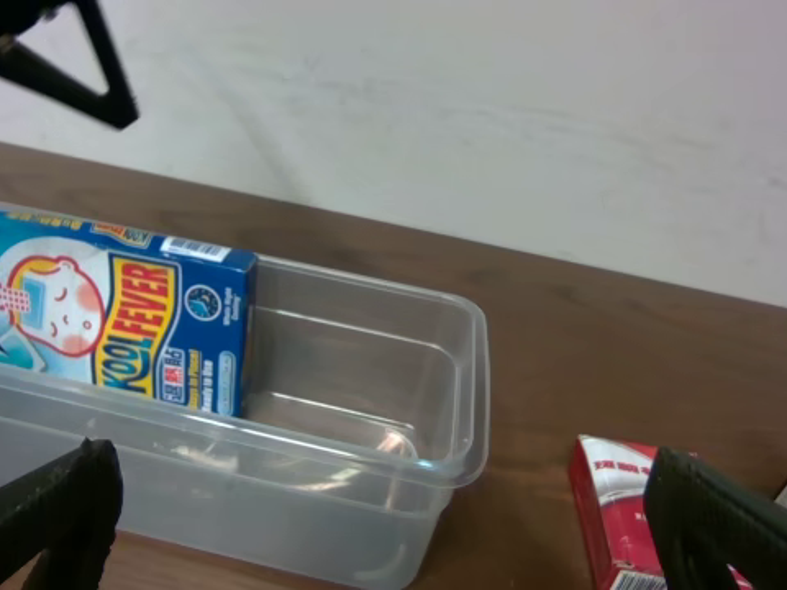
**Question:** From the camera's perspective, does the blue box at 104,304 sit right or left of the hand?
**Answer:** left

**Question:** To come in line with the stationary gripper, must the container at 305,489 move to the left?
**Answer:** No

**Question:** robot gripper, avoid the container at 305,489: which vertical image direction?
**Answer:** up

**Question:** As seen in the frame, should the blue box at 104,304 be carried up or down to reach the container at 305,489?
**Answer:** down

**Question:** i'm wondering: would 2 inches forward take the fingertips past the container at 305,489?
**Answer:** No

